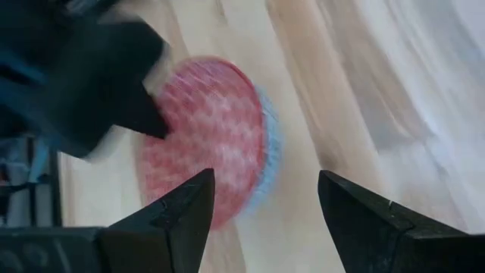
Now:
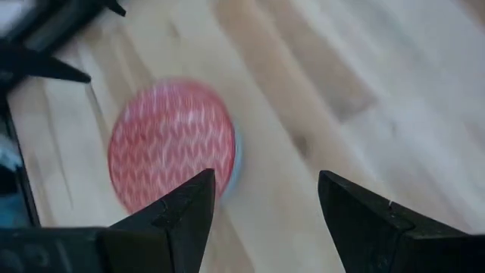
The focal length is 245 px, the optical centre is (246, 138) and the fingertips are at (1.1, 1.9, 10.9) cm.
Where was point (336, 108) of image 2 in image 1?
[376, 134]
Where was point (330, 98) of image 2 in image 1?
[372, 120]
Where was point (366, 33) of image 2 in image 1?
[436, 55]
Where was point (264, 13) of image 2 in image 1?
[322, 13]
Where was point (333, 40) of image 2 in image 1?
[393, 55]
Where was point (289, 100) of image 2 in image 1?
[325, 111]
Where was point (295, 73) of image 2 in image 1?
[339, 84]
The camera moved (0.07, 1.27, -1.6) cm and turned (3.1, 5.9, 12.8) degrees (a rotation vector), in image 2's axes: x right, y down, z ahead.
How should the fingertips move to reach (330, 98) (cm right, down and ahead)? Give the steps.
Same point in image 1: (372, 120)
Lens distortion: small
With the camera's turn undone = (372, 120) rotated by (-3.1, -5.9, -12.8) degrees = (336, 110)
Parallax in y = 110 - 98 = 12 px
Pixels from centre = 110 - 138 = -28 px
Depth = (focal length * move down - pixels from centre * move ahead) / parallax = (245 * 1.27 - (-28) * (-1.6)) / 12 = (311.15 - 44.8) / 12 = 266.35 / 12 = 22.2 cm
Right of the camera = (x - centre x) * depth / focal length = (330 - 246) * 22.2 / 245 = 7.6 cm
Down from the camera = (y - centre y) * depth / focal length = (98 - 138) * 22.2 / 245 = -3.6 cm
Offset = (right, down, depth) - fingertips = (7.6, -3.6, 22.2) - (1.1, 1.9, 10.9) = (6.5, -5.5, 11.3) cm
Is that point where the fingertips would close? no
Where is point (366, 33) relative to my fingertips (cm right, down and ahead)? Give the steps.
Same point in image 1: (436, 55)
Lens distortion: small
With the camera's turn undone = (436, 55) rotated by (-3.1, -5.9, -12.8) degrees = (376, 41)
Parallax in x = 376 - 366 = 10 px
Pixels from centre = 376 - 246 = 130 px
Depth = (focal length * move right - pixels from centre * move ahead) / parallax = (245 * 0.07 - 130 * (-1.6)) / 10 = (17.15 - (-208)) / 10 = 225.15 / 10 = 22.5 cm
Right of the camera = (x - centre x) * depth / focal length = (366 - 246) * 22.5 / 245 = 11.0 cm
Down from the camera = (y - centre y) * depth / focal length = (33 - 138) * 22.5 / 245 = -9.6 cm
Offset = (right, down, depth) - fingertips = (11.0, -9.6, 22.5) - (1.1, 1.9, 10.9) = (9.9, -11.5, 11.6) cm
Is that point where the fingertips would close? no
